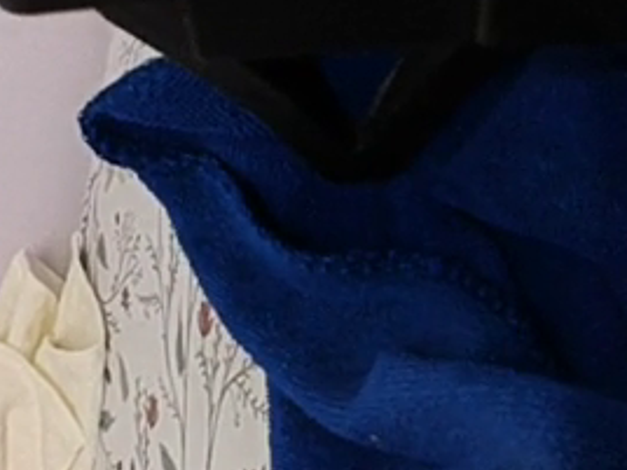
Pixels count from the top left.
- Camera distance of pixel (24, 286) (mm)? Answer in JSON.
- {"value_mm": 475}
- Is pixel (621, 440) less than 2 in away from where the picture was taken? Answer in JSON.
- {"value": false}
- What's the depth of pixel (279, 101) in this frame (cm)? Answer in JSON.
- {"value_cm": 13.0}
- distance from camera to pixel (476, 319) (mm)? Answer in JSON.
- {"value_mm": 140}
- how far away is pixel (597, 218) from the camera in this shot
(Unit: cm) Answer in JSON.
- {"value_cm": 12.0}
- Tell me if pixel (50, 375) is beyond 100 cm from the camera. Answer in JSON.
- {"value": false}
